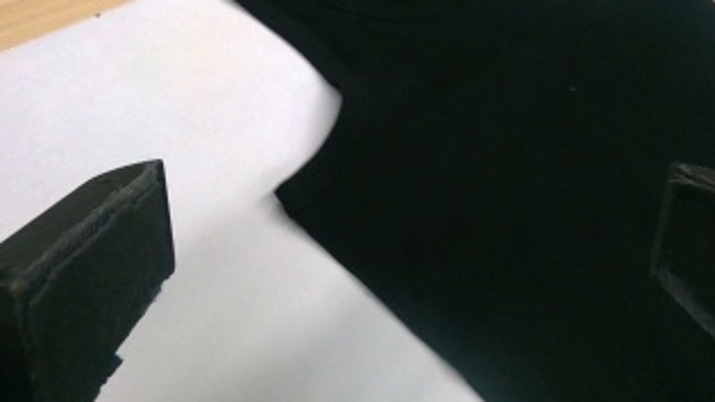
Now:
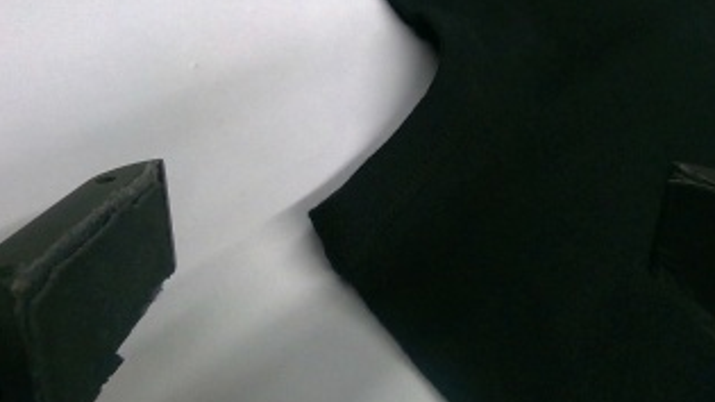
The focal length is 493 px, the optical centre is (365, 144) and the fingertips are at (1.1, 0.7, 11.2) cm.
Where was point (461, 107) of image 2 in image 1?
[357, 130]
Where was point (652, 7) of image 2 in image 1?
[505, 43]
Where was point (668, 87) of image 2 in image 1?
[509, 94]
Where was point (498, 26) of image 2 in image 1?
[387, 77]
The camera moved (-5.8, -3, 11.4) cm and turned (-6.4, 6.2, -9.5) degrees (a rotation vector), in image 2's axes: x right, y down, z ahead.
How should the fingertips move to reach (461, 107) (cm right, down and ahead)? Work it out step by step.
Same point in image 1: (357, 130)
Lens distortion: small
With the camera's turn undone = (357, 130) rotated by (6.4, -6.2, 9.5) degrees = (310, 69)
Parallax in x = 310 − 461 = -151 px
Pixels from centre = 310 − 365 = -55 px
Depth = (focal length × move right − pixels from centre × move ahead) ÷ parallax = (493 × (-5.8) − (-55) × 11.4) ÷ (-151) = (-2859.4 − (-627)) ÷ (-151) = -2232.4 ÷ (-151) = 14.8 cm
Right of the camera = (x − centre x) × depth ÷ focal length = (461 − 365) × 14.8 ÷ 493 = 2.9 cm
Down from the camera = (y − centre y) × depth ÷ focal length = (107 − 144) × 14.8 ÷ 493 = -1.1 cm
Offset = (right, down, depth) − fingertips = (2.9, -1.1, 14.8) − (1.1, 0.7, 11.2) = (1.8, -1.8, 3.6) cm
Between the fingers? no
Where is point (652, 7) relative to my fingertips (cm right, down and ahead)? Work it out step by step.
Same point in image 1: (505, 43)
Lens distortion: small
With the camera's turn undone = (505, 43) rotated by (6.4, -6.2, 9.5) degrees = (471, 8)
Parallax in x = 471 − 652 = -181 px
Pixels from centre = 471 − 365 = 106 px
Depth = (focal length × move right − pixels from centre × move ahead) ÷ parallax = (493 × (-5.8) − 106 × 11.4) ÷ (-181) = (-2859.4 − 1208.4) ÷ (-181) = -4067.8 ÷ (-181) = 22.5 cm
Right of the camera = (x − centre x) × depth ÷ focal length = (652 − 365) × 22.5 ÷ 493 = 13.1 cm
Down from the camera = (y − centre y) × depth ÷ focal length = (7 − 144) × 22.5 ÷ 493 = -6.3 cm
Offset = (right, down, depth) − fingertips = (13.1, -6.3, 22.5) − (1.1, 0.7, 11.2) = (12.0, -7.0, 11.3) cm
Between the fingers? no
